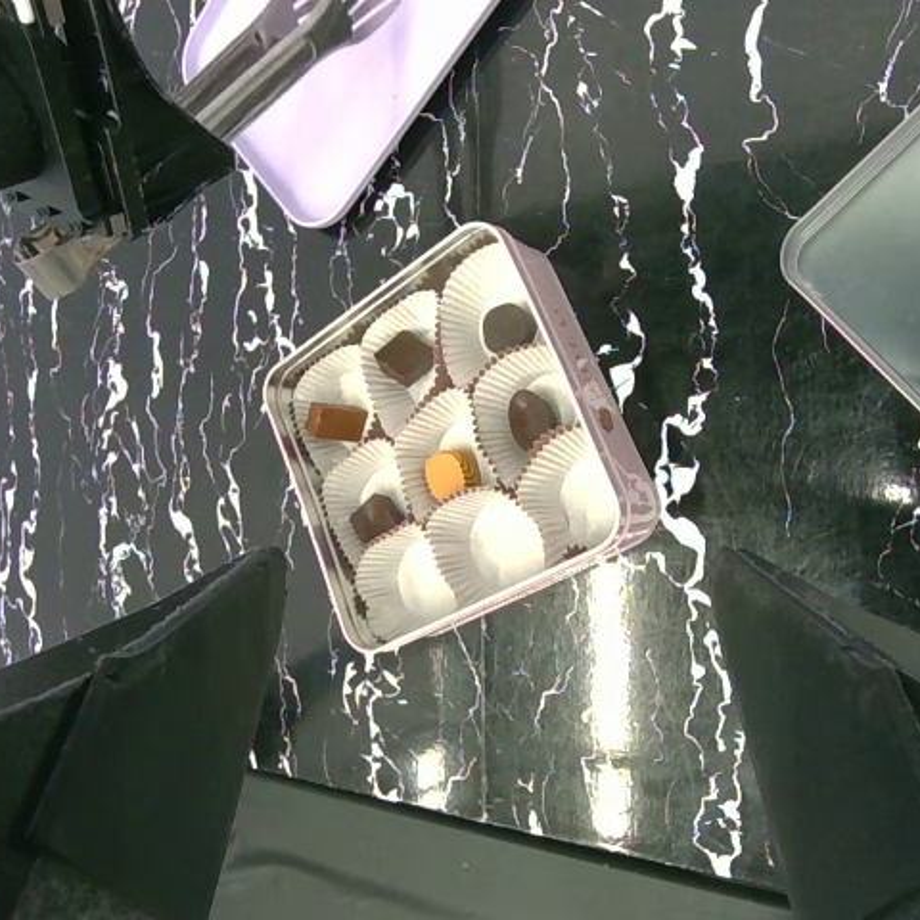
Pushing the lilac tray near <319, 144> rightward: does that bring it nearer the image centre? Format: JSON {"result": "yes"}
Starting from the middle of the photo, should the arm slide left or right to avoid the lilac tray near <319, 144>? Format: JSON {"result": "right"}
